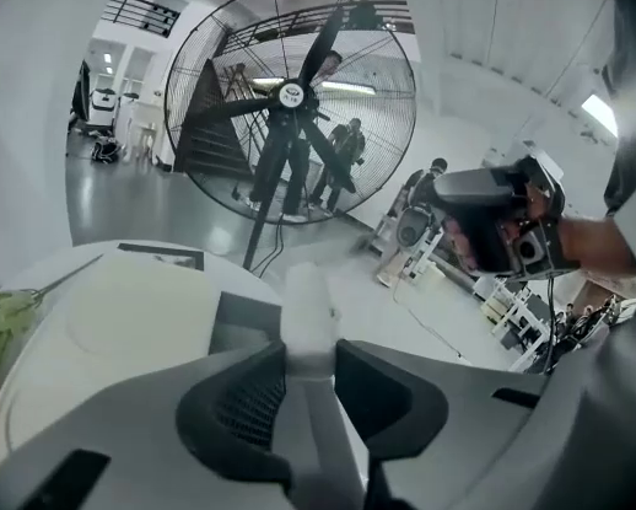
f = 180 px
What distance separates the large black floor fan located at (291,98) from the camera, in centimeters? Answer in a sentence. The large black floor fan located at (291,98) has a depth from the camera of 38.2 cm.
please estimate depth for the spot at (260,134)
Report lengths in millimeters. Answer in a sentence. The distance between the lens and the spot at (260,134) is 491 mm.
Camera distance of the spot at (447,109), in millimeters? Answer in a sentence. Measured from the camera, the spot at (447,109) is 2116 mm away.
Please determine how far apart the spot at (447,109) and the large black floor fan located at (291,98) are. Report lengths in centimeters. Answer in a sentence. The estimated distance from the large black floor fan located at (291,98) to the spot at (447,109) is 331.3 cm.
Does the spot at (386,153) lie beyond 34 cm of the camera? yes
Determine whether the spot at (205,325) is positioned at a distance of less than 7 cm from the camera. no
